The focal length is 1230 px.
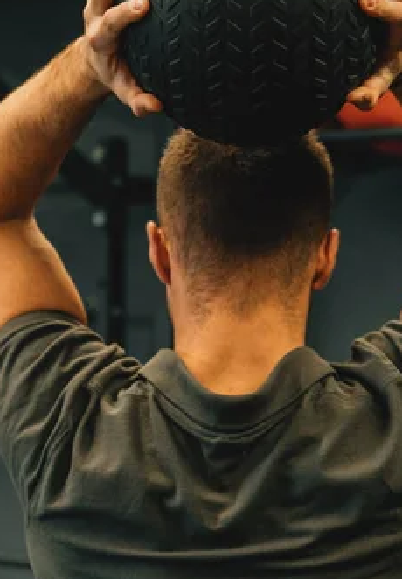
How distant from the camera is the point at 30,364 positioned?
4.05 ft

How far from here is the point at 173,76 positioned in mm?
1141

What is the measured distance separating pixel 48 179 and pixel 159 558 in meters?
0.45

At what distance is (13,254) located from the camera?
135cm

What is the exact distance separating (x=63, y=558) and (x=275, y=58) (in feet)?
1.71

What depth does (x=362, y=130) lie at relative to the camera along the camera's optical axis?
2650mm

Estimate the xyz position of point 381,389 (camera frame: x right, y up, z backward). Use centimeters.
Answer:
(17, -10, -117)

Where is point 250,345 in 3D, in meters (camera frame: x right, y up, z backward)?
(0.05, -0.06, -1.23)

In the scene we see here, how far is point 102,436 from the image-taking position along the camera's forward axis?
3.89 feet

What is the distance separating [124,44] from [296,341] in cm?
34

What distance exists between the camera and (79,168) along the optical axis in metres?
2.92

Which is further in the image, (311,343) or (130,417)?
(311,343)

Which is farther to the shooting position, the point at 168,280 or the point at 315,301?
the point at 315,301

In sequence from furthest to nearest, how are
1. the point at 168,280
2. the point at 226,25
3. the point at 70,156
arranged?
the point at 70,156 → the point at 168,280 → the point at 226,25

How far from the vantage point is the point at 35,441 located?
120 cm

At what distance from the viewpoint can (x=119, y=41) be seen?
118cm

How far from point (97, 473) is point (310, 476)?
201 mm

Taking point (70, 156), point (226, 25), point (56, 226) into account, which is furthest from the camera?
point (56, 226)

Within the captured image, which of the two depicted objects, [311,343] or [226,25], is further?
[311,343]

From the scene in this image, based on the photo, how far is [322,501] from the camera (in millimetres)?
1140

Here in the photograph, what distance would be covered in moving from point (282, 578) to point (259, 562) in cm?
3

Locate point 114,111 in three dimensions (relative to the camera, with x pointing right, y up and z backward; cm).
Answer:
(-24, 50, -347)

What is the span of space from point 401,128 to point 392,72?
4.63 ft
